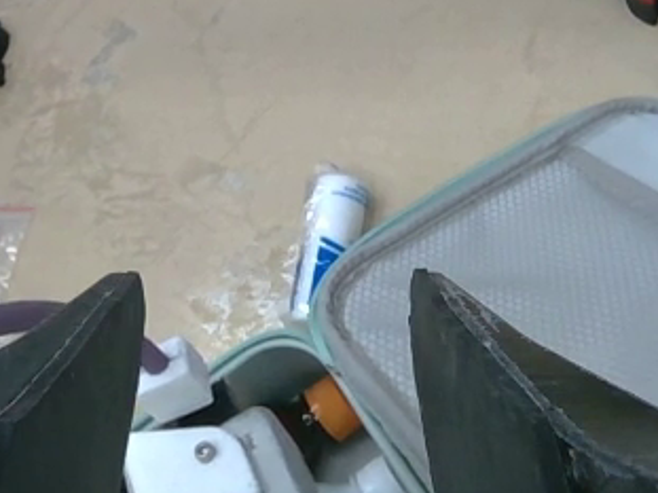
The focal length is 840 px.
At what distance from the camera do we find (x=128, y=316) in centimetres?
13.3

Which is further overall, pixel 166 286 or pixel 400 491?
pixel 166 286

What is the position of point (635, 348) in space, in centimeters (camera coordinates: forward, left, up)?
(34.2, -12.2, -4.0)

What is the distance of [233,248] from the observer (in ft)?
1.629

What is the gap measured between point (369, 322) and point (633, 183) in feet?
0.449

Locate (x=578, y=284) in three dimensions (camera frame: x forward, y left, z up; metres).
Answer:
(0.359, -0.105, -0.016)

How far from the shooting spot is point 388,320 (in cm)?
35.1

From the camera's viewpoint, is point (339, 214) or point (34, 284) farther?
point (34, 284)

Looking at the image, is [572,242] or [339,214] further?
[339,214]

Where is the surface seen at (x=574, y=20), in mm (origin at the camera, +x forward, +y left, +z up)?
(466, -137, 127)

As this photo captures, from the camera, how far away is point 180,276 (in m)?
0.503

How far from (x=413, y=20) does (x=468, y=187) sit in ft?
0.537

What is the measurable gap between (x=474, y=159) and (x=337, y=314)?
149 mm

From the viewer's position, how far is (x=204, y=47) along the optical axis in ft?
1.846

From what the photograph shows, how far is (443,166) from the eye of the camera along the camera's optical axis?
0.464 m

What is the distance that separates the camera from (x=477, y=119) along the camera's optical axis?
0.467 meters

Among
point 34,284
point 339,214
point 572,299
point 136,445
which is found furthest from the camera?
point 34,284

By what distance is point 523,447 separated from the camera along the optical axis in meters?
0.083

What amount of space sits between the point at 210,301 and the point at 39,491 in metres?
0.403

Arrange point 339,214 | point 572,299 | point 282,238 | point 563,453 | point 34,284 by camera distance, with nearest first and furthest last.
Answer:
point 563,453 → point 572,299 → point 339,214 → point 282,238 → point 34,284

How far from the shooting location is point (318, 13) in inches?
21.11

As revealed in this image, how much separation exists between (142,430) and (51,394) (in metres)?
0.160

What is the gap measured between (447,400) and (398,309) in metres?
0.237
